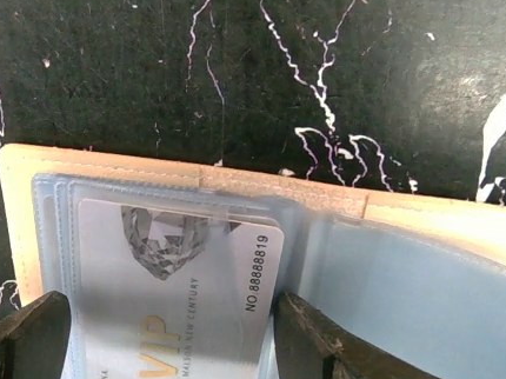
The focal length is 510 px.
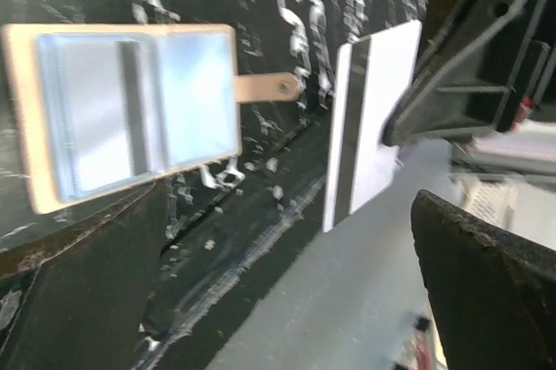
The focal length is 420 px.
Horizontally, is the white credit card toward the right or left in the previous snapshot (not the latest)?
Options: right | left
left
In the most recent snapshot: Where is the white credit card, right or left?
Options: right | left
right
